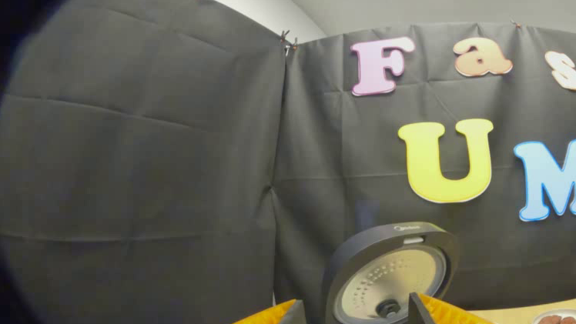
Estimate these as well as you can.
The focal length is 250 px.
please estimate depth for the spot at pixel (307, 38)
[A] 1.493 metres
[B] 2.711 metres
B
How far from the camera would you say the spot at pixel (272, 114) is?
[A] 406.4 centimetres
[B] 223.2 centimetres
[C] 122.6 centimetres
C
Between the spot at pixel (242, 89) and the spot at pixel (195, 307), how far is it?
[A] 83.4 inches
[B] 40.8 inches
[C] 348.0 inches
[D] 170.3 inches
B
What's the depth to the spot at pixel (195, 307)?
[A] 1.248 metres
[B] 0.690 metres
B
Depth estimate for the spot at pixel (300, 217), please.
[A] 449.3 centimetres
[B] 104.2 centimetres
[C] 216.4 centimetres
B
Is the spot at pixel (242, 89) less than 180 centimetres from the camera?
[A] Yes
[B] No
A
